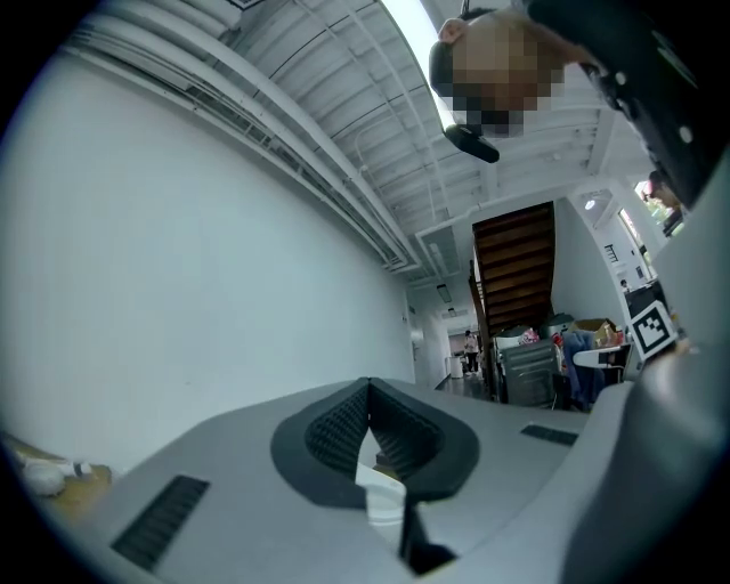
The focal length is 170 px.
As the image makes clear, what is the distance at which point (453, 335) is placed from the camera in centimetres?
531.2

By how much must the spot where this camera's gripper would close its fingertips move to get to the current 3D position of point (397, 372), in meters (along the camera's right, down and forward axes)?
(0.404, 0.983, 2.011)

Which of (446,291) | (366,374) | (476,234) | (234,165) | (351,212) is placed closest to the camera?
(234,165)

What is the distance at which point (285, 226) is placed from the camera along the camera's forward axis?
3.779 feet

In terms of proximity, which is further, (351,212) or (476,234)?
(476,234)

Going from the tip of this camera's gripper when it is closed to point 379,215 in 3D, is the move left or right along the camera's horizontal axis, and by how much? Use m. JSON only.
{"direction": "right", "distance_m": 0.129}

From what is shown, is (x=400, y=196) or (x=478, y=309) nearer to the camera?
(x=400, y=196)

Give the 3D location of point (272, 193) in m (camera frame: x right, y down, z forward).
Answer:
(-0.703, -0.752, 1.089)

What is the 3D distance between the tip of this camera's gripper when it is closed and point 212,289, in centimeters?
92.7

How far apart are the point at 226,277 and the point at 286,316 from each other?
41.3cm

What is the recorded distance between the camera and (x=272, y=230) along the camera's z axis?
1.039 m

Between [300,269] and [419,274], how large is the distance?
2.624 meters

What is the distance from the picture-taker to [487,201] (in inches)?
63.78

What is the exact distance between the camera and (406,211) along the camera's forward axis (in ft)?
6.626

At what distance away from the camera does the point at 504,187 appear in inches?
60.70

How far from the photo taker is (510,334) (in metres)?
1.814

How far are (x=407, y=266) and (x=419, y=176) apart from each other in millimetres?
1342

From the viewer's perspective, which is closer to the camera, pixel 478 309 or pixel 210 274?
pixel 210 274

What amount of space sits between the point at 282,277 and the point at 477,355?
595.6 cm

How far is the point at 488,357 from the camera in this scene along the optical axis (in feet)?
9.116

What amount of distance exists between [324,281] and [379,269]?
1198mm

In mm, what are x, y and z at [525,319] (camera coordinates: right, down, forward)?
(2875, 479, 2438)

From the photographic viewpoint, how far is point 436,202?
1874 millimetres

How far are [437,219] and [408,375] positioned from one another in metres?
2.296

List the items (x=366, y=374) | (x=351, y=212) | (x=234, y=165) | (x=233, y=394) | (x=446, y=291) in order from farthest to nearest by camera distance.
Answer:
(x=446, y=291)
(x=351, y=212)
(x=366, y=374)
(x=234, y=165)
(x=233, y=394)

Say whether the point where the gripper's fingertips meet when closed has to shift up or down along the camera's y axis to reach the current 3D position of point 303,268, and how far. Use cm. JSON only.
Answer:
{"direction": "up", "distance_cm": 23.7}

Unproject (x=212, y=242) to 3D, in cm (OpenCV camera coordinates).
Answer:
(-78.5, -26.3, 69.1)
